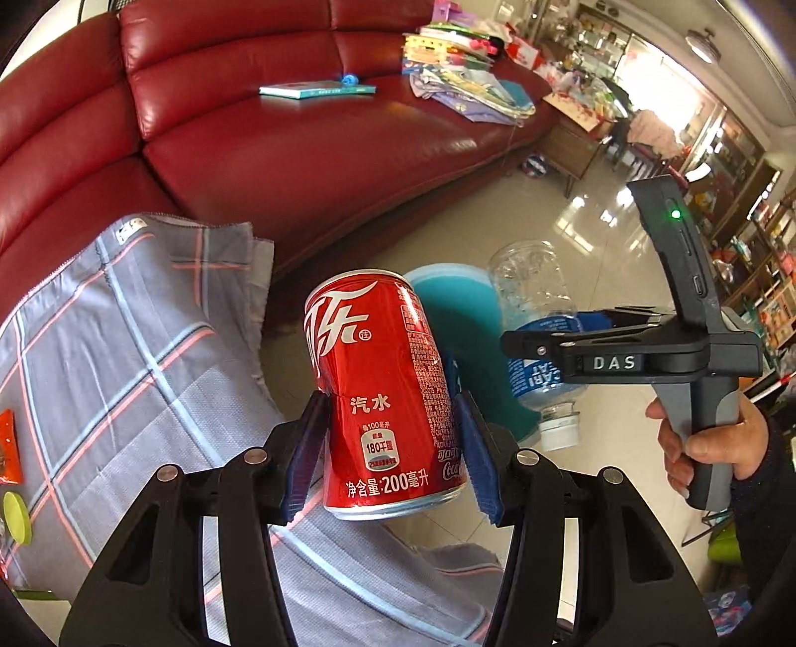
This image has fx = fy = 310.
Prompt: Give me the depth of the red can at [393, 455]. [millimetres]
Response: 88 mm

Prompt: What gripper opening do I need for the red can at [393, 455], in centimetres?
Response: 4.1 cm

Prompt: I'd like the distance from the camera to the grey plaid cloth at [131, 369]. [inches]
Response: 7.1 in

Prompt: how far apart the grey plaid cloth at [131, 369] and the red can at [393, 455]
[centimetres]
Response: 22.8 cm

